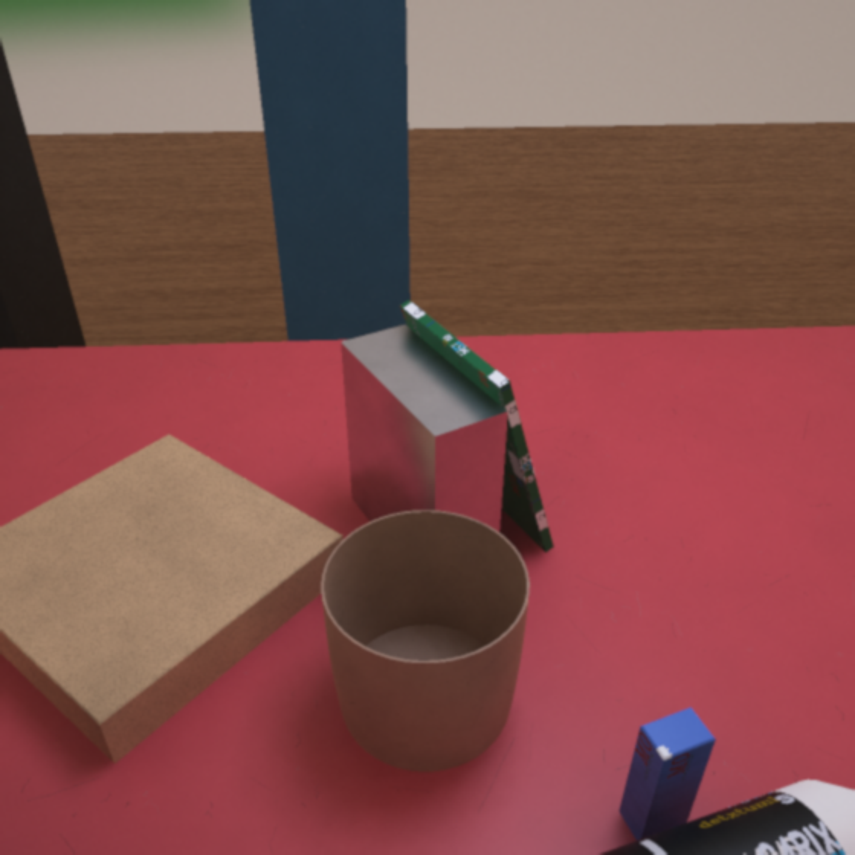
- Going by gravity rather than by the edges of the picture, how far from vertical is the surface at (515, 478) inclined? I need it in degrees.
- 17 degrees
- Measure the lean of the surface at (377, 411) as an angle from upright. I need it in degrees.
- 0 degrees
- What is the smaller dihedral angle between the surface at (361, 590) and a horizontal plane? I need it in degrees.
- 88 degrees
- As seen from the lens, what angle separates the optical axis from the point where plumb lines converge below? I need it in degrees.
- 55 degrees
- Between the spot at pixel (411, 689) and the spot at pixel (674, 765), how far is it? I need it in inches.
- 4.4 inches
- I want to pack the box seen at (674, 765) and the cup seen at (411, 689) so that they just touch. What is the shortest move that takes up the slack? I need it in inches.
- 2.4 inches
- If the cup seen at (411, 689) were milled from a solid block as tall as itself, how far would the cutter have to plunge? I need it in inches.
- 3.2 inches
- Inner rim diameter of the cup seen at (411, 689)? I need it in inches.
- 3.7 inches
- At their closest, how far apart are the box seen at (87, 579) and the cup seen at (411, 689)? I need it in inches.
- 1.8 inches
